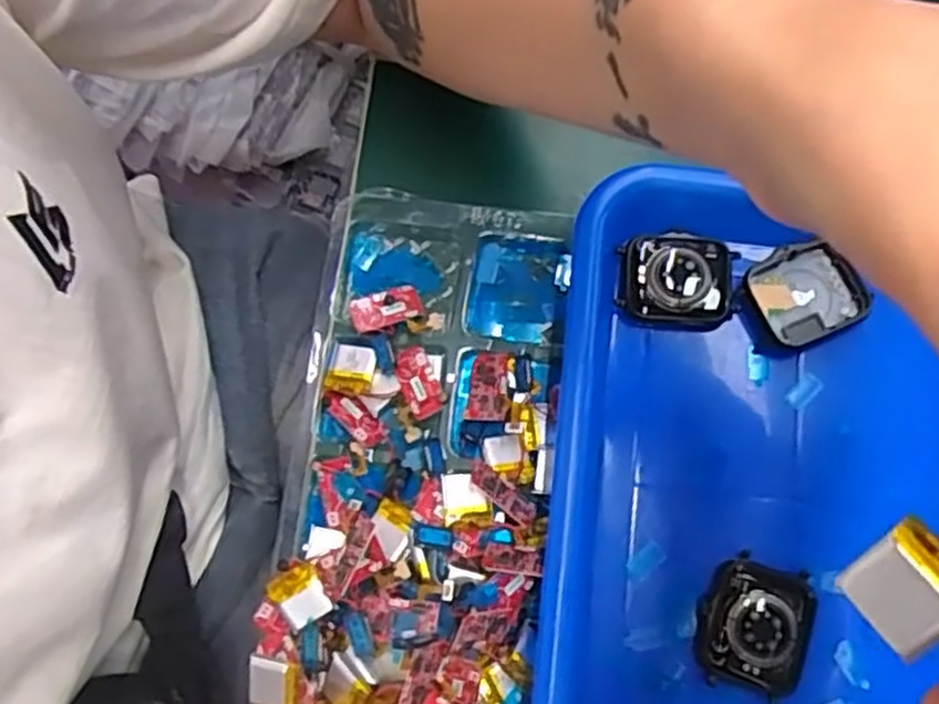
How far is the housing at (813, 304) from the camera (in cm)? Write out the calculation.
Edges: (751, 331), (863, 281)
Physical span ≈ 4.8 cm
Span in the image = √((863 − 751)² + (331 − 281)²) = 123 px
Focal length ≈ 810 px
Distance from the camera = focal length × physical span ÷ span in the image = 810 × 4.8 ÷ 123 = 31.6 cm
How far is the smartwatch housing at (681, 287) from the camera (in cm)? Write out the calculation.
Edges: (618, 281), (732, 281)
Physical span ≈ 4.5 cm
Span in the image = 732 − 618 = 114 px
Distance from the camera = focal length × physical span ÷ span in the image = 810 × 4.5 ÷ 114 = 32.0 cm
